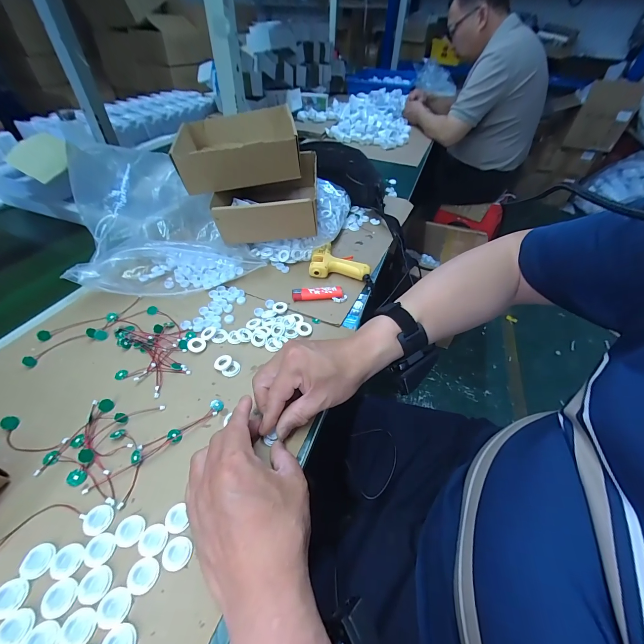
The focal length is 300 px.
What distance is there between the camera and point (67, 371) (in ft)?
1.23

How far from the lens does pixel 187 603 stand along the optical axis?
0.23 m

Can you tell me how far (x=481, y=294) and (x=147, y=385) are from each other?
421 mm

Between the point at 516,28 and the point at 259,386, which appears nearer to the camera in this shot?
the point at 259,386

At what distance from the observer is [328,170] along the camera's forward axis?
25.87 inches

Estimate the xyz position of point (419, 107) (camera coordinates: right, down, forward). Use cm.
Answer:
(42.4, -93.6, 129.4)

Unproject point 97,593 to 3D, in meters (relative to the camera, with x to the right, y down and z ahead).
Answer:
(-0.176, 0.212, 0.232)

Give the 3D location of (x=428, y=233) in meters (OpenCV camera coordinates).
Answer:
(0.513, -0.429, 1.432)

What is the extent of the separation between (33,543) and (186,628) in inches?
5.94

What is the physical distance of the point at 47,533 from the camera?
0.840 feet

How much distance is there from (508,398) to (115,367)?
4.346 feet

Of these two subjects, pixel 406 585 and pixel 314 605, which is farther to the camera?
pixel 406 585

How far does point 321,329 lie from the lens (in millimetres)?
437

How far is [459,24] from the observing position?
3.673ft

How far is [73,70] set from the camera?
72.8 cm

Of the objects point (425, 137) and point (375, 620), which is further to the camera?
point (425, 137)

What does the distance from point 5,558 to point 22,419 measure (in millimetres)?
138

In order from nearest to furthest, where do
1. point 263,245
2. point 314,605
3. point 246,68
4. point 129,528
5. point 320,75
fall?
point 314,605, point 129,528, point 263,245, point 246,68, point 320,75

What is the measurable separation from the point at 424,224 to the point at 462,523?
132.8 centimetres

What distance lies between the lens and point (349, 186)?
2.172ft

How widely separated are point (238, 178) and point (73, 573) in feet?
1.76

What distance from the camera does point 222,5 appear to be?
545 mm

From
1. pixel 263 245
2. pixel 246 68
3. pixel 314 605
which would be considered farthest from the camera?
pixel 246 68
